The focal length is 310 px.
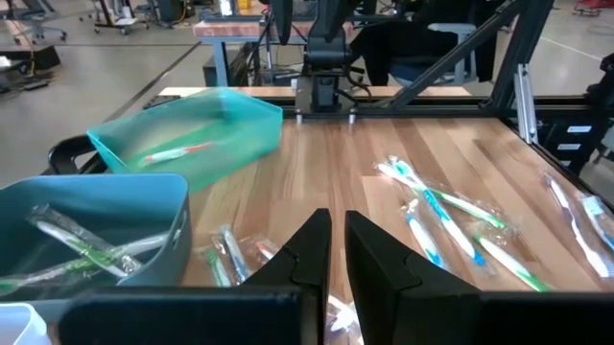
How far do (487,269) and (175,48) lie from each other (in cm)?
508.0

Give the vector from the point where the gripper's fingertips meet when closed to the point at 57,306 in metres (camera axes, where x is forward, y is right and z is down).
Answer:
(0.145, -0.219, 0.090)

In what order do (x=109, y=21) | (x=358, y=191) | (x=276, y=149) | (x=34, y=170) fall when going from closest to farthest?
(x=358, y=191) < (x=276, y=149) < (x=34, y=170) < (x=109, y=21)

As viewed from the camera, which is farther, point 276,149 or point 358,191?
point 276,149

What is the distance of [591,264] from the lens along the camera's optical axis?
1.122 feet

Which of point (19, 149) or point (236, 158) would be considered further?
point (19, 149)

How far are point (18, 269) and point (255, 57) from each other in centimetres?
252.9

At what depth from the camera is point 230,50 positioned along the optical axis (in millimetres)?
1909

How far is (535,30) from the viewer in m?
0.545

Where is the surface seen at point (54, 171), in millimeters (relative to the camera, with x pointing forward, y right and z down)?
(467, -387, -6)

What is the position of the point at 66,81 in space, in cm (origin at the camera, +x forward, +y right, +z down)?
(340.7, -268.7, -103.5)

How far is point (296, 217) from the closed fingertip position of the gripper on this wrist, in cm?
30.3

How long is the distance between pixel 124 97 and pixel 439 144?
3299 mm

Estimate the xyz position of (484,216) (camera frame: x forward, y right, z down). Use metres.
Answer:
(0.402, 0.230, 0.054)

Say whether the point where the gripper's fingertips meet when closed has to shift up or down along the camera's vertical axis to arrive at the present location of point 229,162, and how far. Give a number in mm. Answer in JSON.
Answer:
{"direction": "up", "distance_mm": 39}

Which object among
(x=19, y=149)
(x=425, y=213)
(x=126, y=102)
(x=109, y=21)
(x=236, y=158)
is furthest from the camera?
(x=109, y=21)

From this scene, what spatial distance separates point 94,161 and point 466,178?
22.89 inches

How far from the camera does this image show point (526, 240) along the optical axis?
374 mm

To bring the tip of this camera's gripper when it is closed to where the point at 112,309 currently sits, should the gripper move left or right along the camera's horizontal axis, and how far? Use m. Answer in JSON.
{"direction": "left", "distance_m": 0.032}

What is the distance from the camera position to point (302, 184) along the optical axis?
18.37 inches

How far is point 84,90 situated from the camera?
3.192 meters

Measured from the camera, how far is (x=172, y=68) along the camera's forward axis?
3.764 meters

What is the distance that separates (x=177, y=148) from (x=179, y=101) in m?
0.093

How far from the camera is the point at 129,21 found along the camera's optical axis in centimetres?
512.0

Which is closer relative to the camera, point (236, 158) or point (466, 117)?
point (236, 158)

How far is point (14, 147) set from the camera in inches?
89.95

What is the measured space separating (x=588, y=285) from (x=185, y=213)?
428 millimetres
